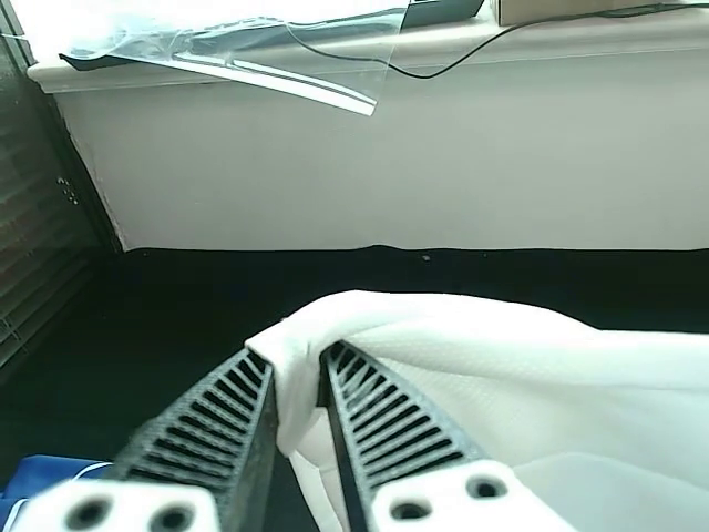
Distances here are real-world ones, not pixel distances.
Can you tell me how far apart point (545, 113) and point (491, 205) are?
0.402 feet

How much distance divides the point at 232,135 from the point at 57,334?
1.101ft

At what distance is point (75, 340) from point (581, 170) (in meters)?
0.63

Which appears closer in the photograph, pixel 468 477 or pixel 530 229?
pixel 468 477

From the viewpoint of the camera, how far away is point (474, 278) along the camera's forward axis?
0.65m

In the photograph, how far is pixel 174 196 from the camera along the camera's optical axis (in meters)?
0.71

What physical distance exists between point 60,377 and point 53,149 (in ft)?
1.01

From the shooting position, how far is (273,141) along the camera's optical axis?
0.63 meters

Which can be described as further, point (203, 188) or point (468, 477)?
point (203, 188)

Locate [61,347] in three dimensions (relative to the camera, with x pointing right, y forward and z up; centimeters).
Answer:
(-34.4, 62.0, -10.8)

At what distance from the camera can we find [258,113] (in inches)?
24.03

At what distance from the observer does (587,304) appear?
0.58m

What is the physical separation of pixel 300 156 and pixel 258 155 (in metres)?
0.06

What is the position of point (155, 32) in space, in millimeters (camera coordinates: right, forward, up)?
(-206, 558, 249)

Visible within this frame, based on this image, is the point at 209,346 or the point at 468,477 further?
the point at 209,346

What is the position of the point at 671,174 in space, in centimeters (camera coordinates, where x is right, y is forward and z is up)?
(35.9, 55.1, 9.2)

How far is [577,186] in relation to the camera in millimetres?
581

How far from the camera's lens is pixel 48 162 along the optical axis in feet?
2.20

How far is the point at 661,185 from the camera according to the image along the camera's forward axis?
1.839 ft

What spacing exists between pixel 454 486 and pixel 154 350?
1.889 ft

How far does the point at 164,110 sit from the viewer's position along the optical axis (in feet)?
2.08
